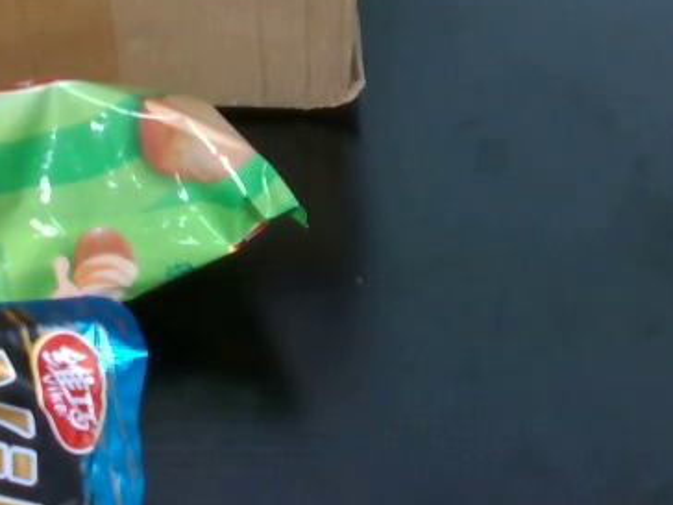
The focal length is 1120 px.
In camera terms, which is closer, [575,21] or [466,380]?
[466,380]

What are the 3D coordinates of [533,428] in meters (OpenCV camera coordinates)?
(0.068, 0.060, 0.384)

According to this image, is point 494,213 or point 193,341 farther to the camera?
point 494,213

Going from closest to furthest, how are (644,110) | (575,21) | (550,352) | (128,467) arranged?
(128,467), (550,352), (644,110), (575,21)

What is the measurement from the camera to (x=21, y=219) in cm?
37.7

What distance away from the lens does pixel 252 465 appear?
371 mm

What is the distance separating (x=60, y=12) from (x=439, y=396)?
219mm

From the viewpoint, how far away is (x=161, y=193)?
377 millimetres

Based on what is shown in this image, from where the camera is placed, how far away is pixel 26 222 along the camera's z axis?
378 millimetres

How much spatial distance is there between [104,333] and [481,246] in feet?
0.551

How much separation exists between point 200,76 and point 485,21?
6.23 inches

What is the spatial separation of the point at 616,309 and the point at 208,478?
0.544 feet

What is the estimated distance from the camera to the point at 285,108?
505 millimetres

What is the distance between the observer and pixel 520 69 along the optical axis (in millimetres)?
533

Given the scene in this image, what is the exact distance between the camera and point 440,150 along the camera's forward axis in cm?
48.9

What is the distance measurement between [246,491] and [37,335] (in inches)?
3.21

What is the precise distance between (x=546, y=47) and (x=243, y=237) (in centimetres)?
23.8

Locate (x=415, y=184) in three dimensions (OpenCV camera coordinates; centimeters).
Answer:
(3.3, -2.9, 47.3)

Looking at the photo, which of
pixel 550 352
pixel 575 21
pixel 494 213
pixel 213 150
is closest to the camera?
pixel 213 150

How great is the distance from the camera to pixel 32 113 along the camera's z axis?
36.8cm

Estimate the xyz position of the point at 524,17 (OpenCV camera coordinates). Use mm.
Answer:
(96, -121, 566)

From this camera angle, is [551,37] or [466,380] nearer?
[466,380]

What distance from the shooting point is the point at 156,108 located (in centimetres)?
37.6
